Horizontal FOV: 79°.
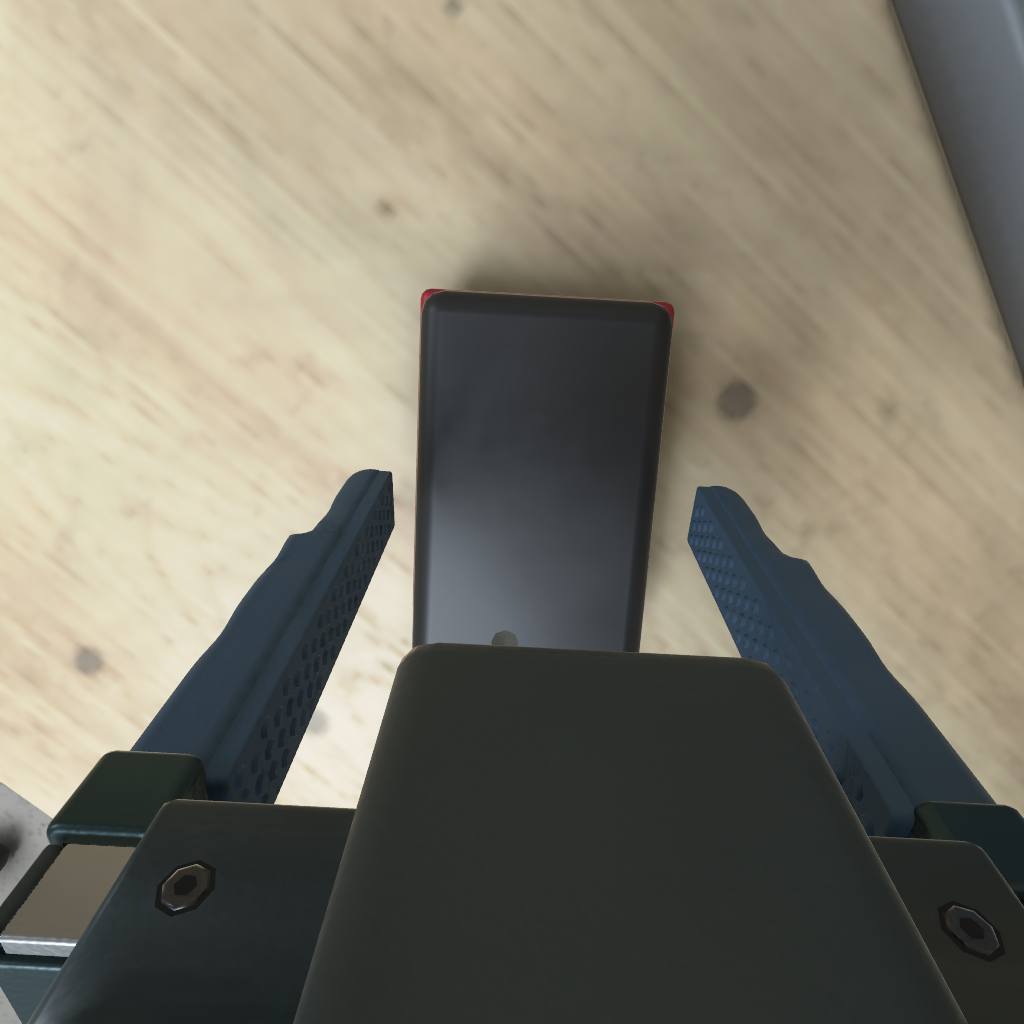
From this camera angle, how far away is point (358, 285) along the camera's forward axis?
208 mm

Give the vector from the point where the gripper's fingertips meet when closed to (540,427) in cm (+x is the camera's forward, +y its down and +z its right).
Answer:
(0.6, -2.2, 0.0)

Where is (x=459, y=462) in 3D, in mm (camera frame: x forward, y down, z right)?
(177, -14, -15)

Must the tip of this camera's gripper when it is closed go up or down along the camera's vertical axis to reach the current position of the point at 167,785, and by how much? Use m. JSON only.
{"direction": "down", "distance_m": 0.033}

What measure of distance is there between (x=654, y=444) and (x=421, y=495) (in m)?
0.07

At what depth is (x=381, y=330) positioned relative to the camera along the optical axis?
0.21 metres

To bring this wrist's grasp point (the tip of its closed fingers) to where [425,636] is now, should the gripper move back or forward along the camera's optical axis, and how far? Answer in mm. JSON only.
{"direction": "forward", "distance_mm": 19}

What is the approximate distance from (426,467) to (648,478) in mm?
64

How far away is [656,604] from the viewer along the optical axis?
8.99 inches

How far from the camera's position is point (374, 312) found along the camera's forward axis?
21.0 cm

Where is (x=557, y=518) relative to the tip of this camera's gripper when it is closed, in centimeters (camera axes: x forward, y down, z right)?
(1.1, 0.4, 0.5)

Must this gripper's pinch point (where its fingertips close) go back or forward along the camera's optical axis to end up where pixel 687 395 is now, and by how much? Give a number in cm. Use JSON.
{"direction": "forward", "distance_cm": 4.5}

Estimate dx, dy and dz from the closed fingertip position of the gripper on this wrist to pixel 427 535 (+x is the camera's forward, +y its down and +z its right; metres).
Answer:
(0.013, 0.009, -0.033)

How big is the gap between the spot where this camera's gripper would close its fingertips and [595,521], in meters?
0.02

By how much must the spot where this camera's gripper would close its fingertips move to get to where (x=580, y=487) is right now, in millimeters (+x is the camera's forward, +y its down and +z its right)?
(9, -5, 11)

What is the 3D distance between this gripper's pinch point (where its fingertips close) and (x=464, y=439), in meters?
0.03

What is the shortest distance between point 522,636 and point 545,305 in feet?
0.32

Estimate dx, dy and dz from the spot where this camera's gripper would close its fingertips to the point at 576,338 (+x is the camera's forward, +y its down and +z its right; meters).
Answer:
(0.001, -0.046, 0.009)

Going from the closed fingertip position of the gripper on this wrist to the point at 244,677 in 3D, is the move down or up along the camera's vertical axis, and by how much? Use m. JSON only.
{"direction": "down", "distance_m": 0.026}

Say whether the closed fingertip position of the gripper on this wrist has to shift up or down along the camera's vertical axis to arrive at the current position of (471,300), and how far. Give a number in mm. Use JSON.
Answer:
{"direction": "up", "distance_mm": 57}
